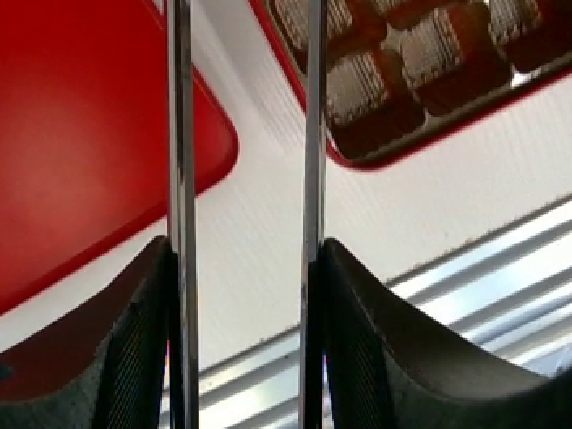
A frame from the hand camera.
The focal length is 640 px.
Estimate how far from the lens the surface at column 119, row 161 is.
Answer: 13.0 in.
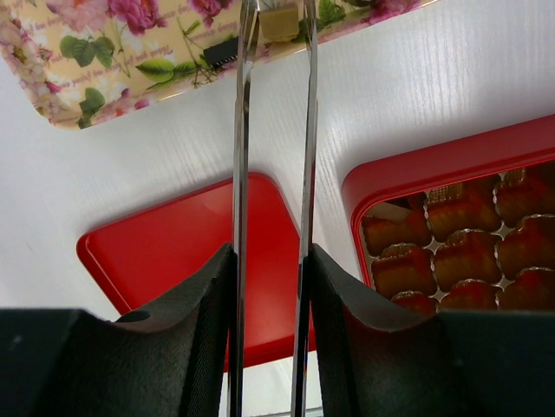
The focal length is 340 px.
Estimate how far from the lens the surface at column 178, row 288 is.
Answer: 3.7 in.
